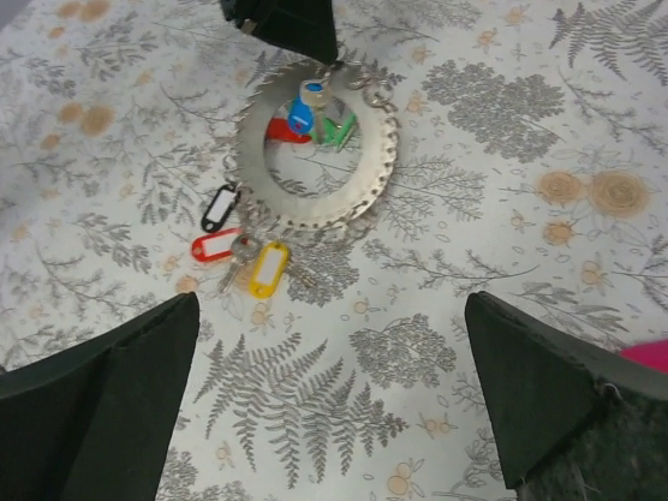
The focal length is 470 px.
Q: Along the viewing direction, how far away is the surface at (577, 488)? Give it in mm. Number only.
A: 83
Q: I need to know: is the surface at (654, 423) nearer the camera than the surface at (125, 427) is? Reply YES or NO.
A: YES
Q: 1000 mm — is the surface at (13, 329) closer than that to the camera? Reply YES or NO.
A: YES
